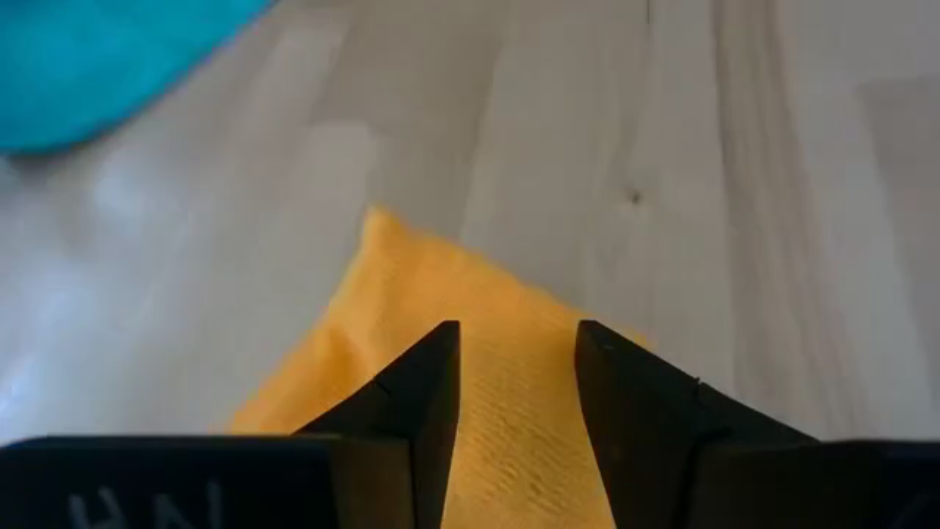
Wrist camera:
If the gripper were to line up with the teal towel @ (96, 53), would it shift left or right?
Left

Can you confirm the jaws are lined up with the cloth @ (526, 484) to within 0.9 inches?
No

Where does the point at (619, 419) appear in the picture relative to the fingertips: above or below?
Below

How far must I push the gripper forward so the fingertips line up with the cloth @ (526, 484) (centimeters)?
0.7 centimeters

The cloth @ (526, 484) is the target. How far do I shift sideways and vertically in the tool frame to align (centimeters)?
Right 0.4 centimeters, then down 4.5 centimeters

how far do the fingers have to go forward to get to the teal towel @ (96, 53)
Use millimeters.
260 millimeters

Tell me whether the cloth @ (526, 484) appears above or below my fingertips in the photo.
Below

